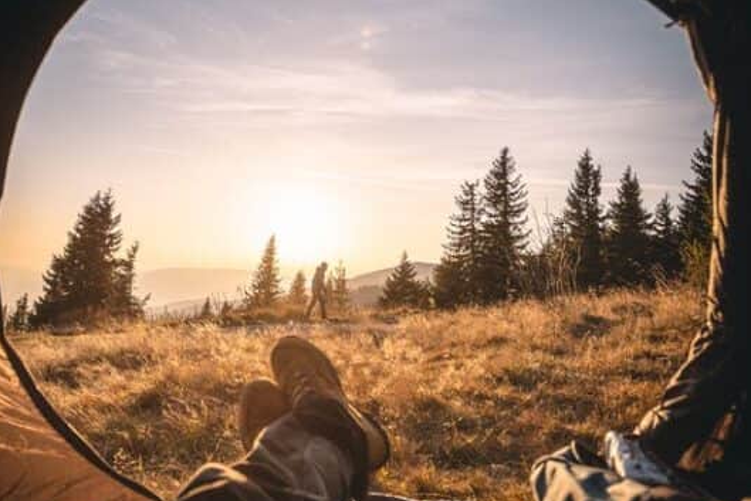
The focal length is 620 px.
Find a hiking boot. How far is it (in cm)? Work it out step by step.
Pixel: (327, 385)
Edge pixels: (277, 341), (388, 459)
Apparent size = sqrt((388 - 277)**2 + (459 - 341)**2) = 162 px
Actual size ~ 27.0 cm
Depth = focal length * actual size / apparent size = 620 * 27.0 / 162 = 103.3 cm
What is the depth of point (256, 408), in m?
1.008
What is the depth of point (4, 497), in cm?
77.6
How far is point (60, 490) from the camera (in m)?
0.823
